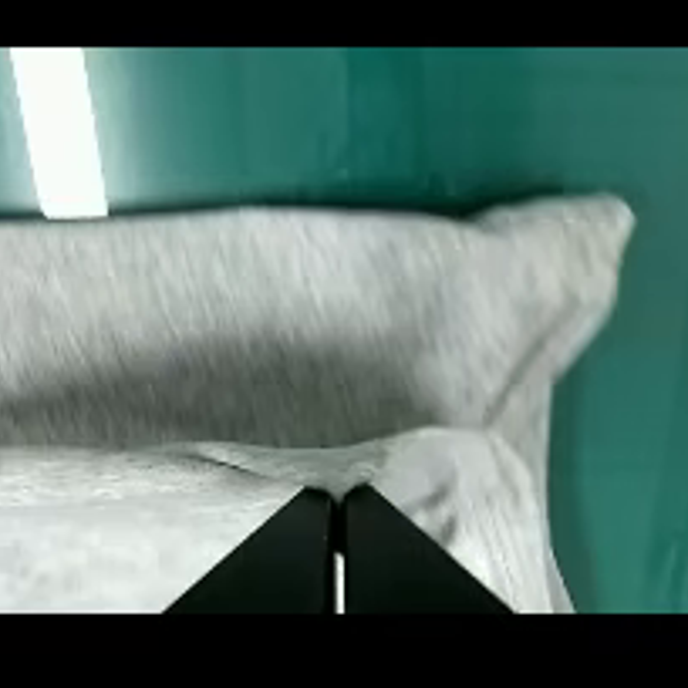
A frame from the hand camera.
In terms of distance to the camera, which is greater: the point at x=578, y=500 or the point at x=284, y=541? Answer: The point at x=578, y=500
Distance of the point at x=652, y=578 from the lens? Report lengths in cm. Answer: ~27.7 cm
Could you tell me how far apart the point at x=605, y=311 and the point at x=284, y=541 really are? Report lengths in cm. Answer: ~14.6 cm
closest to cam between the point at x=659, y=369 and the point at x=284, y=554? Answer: The point at x=284, y=554
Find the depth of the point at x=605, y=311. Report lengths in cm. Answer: ~23.7 cm
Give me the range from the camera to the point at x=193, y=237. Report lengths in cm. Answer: ~22.2 cm
